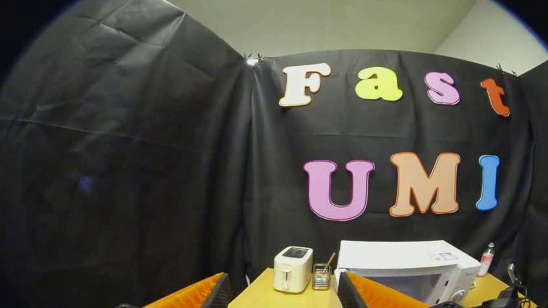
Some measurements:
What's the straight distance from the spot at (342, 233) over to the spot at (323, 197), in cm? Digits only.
20.6
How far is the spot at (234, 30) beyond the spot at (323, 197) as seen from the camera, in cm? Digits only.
118.1
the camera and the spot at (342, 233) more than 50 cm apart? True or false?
True
